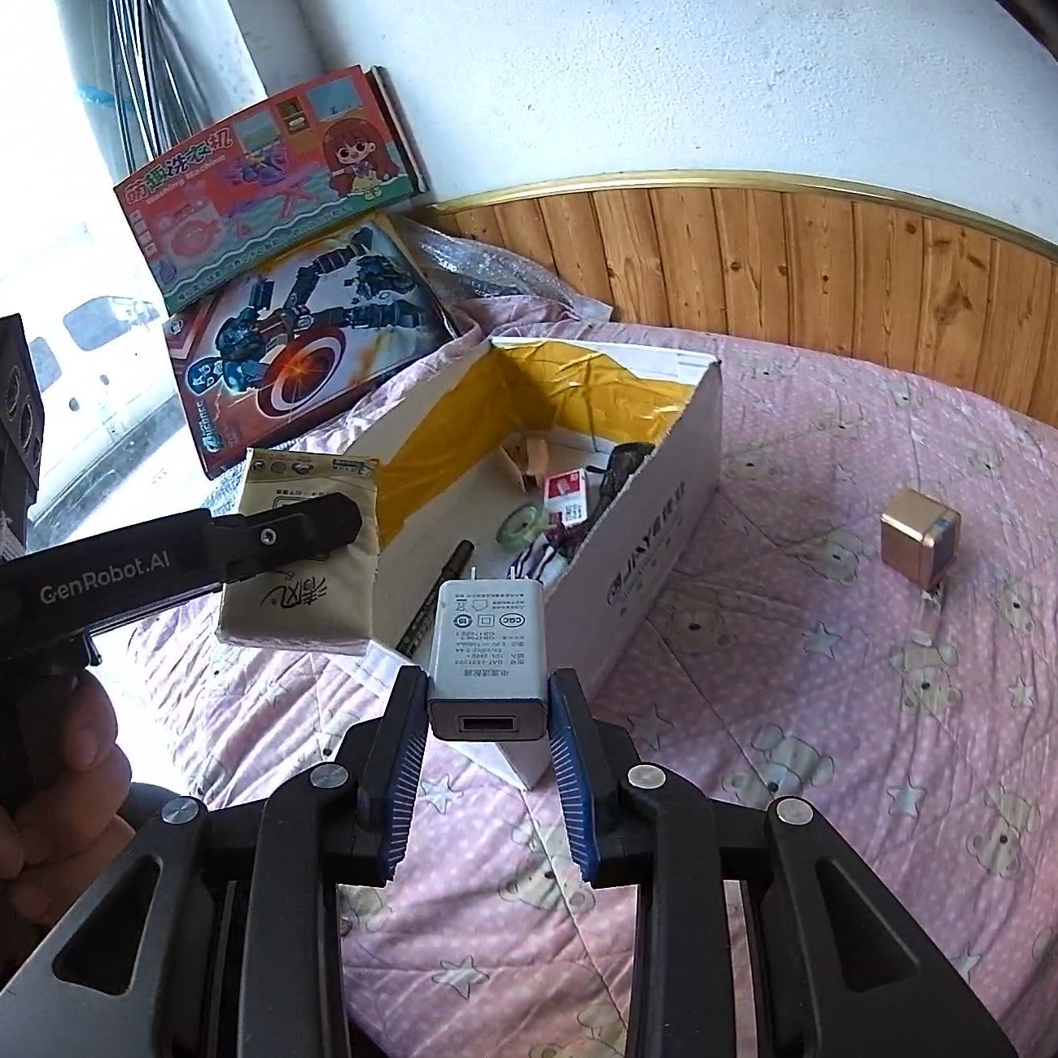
How long is the grey USB wall charger located at x=486, y=651, measured along its longest visible side (cm)? Answer in a sentence.
Judging from the image, the grey USB wall charger located at x=486, y=651 is about 4.3 centimeters long.
how wide would u say the grey USB wall charger located at x=486, y=651 is
Answer in cm. Answer in a sentence.
The grey USB wall charger located at x=486, y=651 measures 2.9 centimeters across.
The grey USB wall charger located at x=486, y=651 — depth (cm)? Answer in a sentence.
The image puts the grey USB wall charger located at x=486, y=651 at a depth of 12.2 centimeters.
